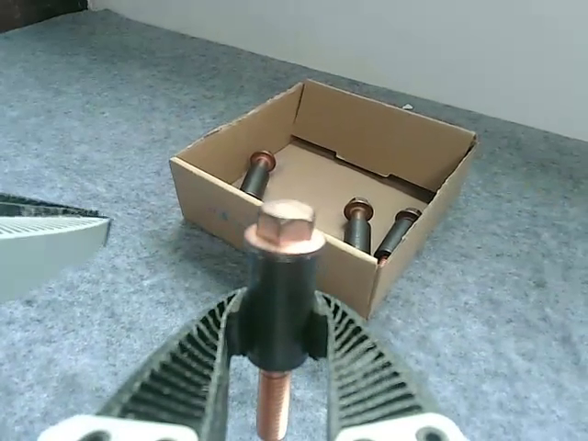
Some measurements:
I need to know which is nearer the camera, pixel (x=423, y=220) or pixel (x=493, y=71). Pixel (x=423, y=220)
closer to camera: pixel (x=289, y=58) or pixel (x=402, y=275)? Pixel (x=402, y=275)
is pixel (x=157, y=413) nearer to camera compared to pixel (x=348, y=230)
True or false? True
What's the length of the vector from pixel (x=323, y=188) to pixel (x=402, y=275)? Approx. 9.7 centimeters
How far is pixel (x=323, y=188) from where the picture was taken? Approx. 32.4 centimeters
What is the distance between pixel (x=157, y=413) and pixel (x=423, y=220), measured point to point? Approx. 19.3 centimeters
